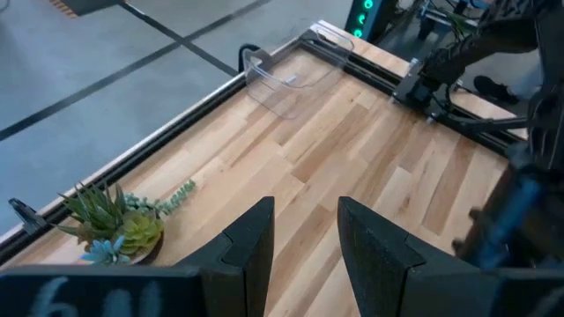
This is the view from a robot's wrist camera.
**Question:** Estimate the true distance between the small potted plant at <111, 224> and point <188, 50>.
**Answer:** about 199.3cm

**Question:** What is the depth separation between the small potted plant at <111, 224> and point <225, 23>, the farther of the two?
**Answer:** about 198.0cm

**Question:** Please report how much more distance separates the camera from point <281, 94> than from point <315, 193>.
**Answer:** about 9.6cm

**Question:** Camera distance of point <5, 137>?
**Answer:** about 151.1cm

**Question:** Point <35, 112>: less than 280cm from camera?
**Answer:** yes

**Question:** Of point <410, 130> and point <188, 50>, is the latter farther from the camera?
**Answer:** yes

